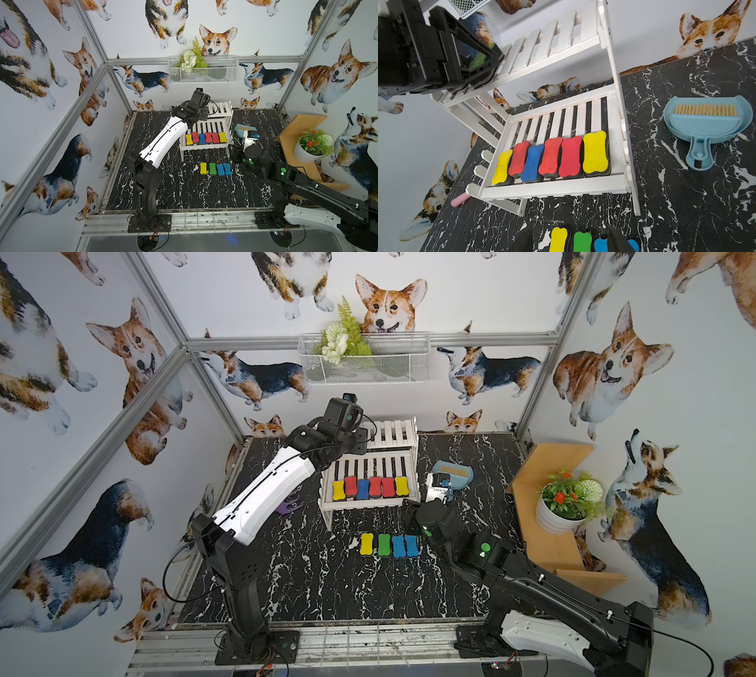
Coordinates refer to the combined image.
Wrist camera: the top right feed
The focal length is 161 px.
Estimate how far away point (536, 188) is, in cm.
27.2
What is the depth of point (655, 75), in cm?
48.9
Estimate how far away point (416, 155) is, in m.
0.599
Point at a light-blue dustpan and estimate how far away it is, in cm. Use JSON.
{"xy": [745, 111], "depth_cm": 32.1}
